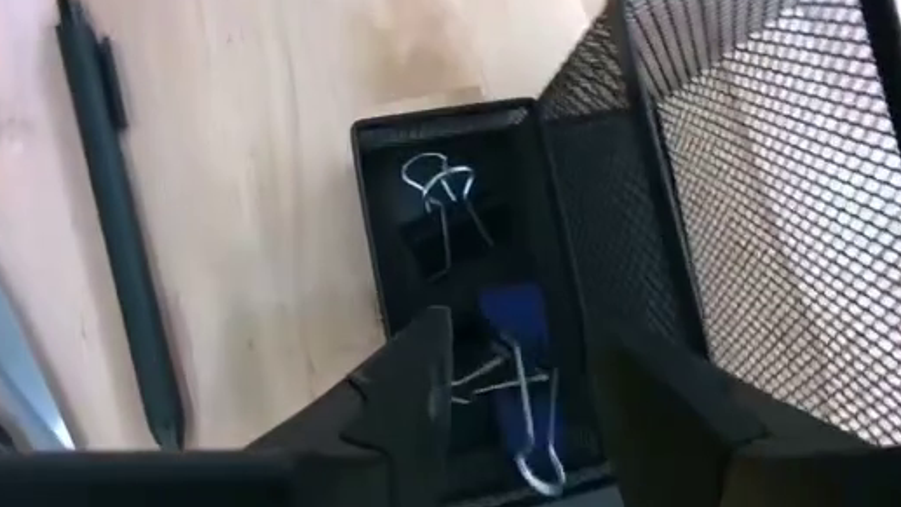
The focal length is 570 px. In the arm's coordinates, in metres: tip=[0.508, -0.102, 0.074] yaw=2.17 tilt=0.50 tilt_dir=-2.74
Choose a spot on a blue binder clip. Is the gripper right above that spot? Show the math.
Blue binder clip: pixel (514, 385)
Spot straight below the gripper: (485, 329)
Error right in the picture ≈ 0.009 m
Error up in the picture ≈ -0.018 m
Picture right, in the arm's axes = (cos(yaw), sin(yaw)) = (cos(2.17), sin(2.17)) = (-0.564, 0.826)
Picture up, in the arm's axes = (-sin(yaw), cos(yaw)) = (-0.826, -0.564)
Move = error right · picture right + error up · picture up = 0.009 · (-0.564, 0.826) + (-0.018) · (-0.826, -0.564) = (0.010, 0.018) m
New position = tip + move = (0.508, -0.102) + (0.010, 0.018) = (0.518, -0.084) m
Length of the move = √(0.010² + 0.018²) = 0.021 m
Lined up (within 0.02 m)? 0.021 ≥ 0.02, so no
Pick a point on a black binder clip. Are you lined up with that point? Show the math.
Black binder clip: pixel (443, 211)
Spot straight below the gripper: (485, 329)
Error right in the picture ≈ -0.014 m
Error up in the picture ≈ 0.038 m
Picture right, in the arm's axes = (cos(yaw), sin(yaw)) = (cos(2.17), sin(2.17)) = (-0.564, 0.826)
Picture up, in the arm's axes = (-sin(yaw), cos(yaw)) = (-0.826, -0.564)
Move = error right · picture right + error up · picture up = -0.014 · (-0.564, 0.826) + 0.038 · (-0.826, -0.564) = (-0.023, -0.033) m
New position = tip + move = (0.508, -0.102) + (-0.023, -0.033) = (0.485, -0.135) m
Length of the move = √((-0.023)² + (-0.033)²) = 0.040 m
Lined up (within 0.02 m)? 0.040 ≥ 0.02, so no
